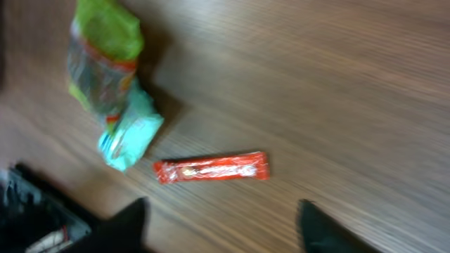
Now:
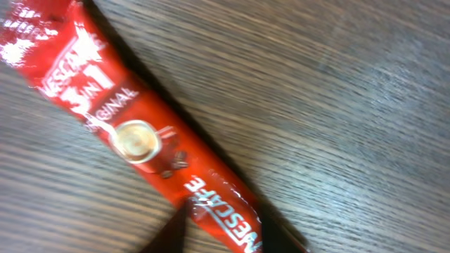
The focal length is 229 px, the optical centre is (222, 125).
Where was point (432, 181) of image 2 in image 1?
[428, 207]
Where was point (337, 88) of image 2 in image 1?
[376, 158]
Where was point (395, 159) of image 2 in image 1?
[406, 192]
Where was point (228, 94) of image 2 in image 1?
[332, 154]
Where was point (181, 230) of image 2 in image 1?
on the gripper
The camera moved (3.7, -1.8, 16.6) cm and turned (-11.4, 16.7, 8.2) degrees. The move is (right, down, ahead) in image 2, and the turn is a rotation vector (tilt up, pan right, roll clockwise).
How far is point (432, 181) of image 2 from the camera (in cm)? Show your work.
Match in image 1: (428, 207)
Lens distortion: small
Without the rotation = (428, 207) rotated by (11.4, -16.7, -8.2) degrees = (330, 129)
Shift in x = 330 - 432 = -102 px
Pixels from centre = 330 - 222 = 108 px
Depth = (focal length * move right - pixels from centre * move ahead) / shift = (229 * 3.7 - 108 * 16.6) / (-102) = (847.3 - 1792.8) / (-102) = -945.5 / (-102) = 9.3 cm
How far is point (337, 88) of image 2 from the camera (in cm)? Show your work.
Match in image 1: (376, 158)
Lens distortion: small
Without the rotation = (376, 158) rotated by (11.4, -16.7, -8.2) degrees = (293, 96)
Shift in x = 293 - 337 = -44 px
Pixels from centre = 293 - 222 = 71 px
Depth = (focal length * move right - pixels from centre * move ahead) / shift = (229 * 3.7 - 71 * 16.6) / (-44) = (847.3 - 1178.6) / (-44) = -331.3 / (-44) = 7.5 cm
